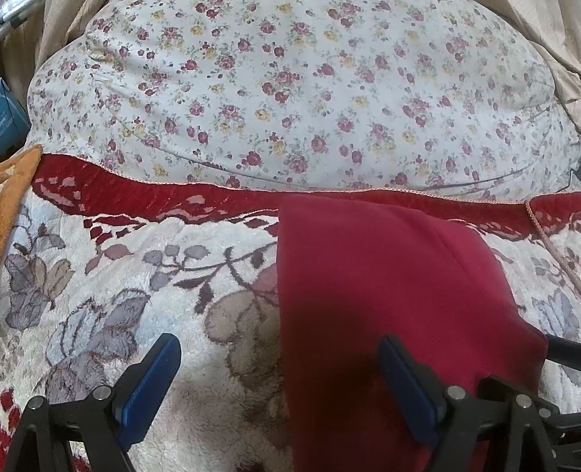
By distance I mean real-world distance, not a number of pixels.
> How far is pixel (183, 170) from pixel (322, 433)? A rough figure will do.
45 centimeters
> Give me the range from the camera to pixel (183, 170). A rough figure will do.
43 centimeters
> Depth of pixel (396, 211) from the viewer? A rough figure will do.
22 centimeters
